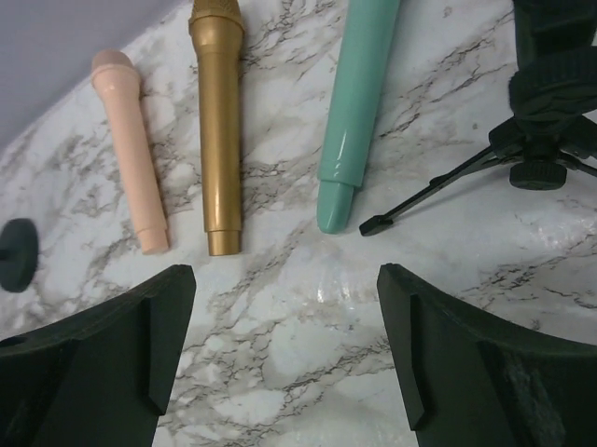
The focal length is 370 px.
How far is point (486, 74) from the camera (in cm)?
23.0
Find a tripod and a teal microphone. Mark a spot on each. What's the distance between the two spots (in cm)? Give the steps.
Tripod: pixel (548, 135), depth: about 15.2 cm
Teal microphone: pixel (371, 18), depth: about 23.8 cm
Offset across the image: about 11.4 cm
Depth offset = 23.8 - 15.2 = 8.6 cm
Total distance = sqrt(offset across the image^2 + depth offset^2) = sqrt(11.4^2 + 8.6^2) = 14.3 cm
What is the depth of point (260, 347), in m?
0.30
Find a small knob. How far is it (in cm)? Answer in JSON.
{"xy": [535, 176], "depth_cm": 15.9}
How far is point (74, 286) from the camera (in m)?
0.46
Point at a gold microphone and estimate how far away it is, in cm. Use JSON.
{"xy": [216, 30], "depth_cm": 31.1}
